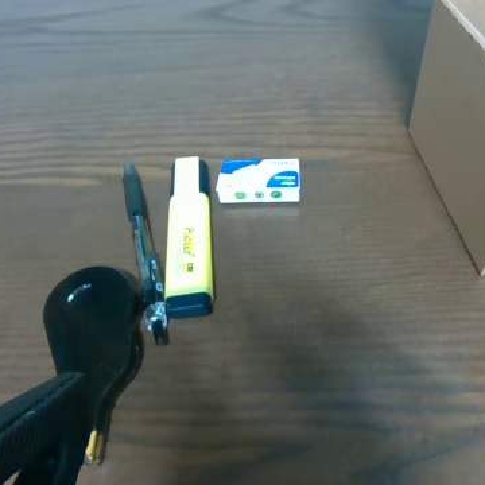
Q: Taking the top-left corner as the origin, which would have the minimum y pixel coordinate, the yellow highlighter seen at (187, 243) or the dark pen seen at (155, 318)?
A. the dark pen
B. the yellow highlighter
A: B
Q: To put the dark pen seen at (155, 318) at the image centre by turning the camera, should the camera turn left or right?
A. right
B. left
A: B
